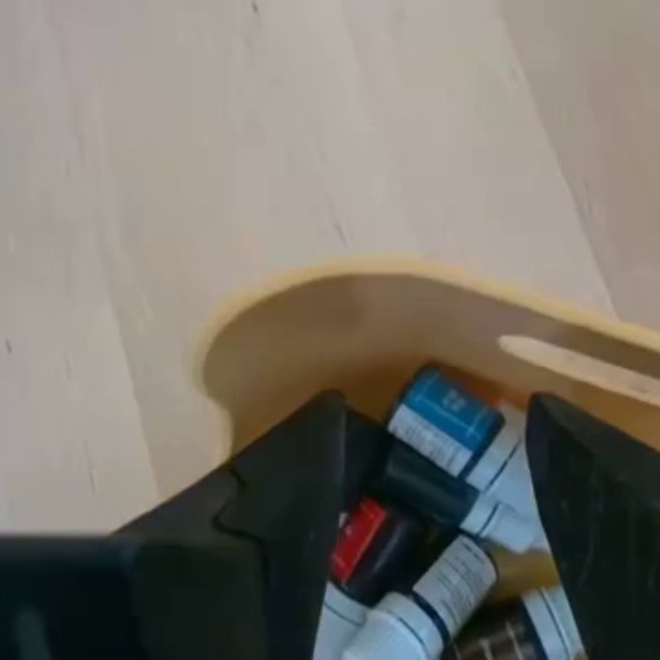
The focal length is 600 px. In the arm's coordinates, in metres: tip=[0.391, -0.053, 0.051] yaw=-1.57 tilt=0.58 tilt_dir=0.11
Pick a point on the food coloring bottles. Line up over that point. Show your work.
Food coloring bottles: pixel (429, 495)
Going straight down, the gripper lands at: (435, 436)
Offset right in the image ≈ -0.002 m
Offset up in the image ≈ -0.014 m
Image right, in the arm's axes = (cos(yaw), sin(yaw)) = (cos(-1.57), sin(-1.57)) = (0.001, -1.000)
Image up, in the arm's axes = (-sin(yaw), cos(yaw)) = (1.000, 0.001)
Move = offset right × image right + offset up × image up = -0.002 × (0.001, -1.000) + (-0.014) × (1.000, 0.001) = (-0.014, 0.002) m
New position = tip + move = (0.391, -0.053) + (-0.014, 0.002) = (0.377, -0.051) m
Length of the move = √((-0.014)² + 0.002²) = 0.014 m
Lined up before the move (within 0.02 m)? 0.014 < 0.02, so yes
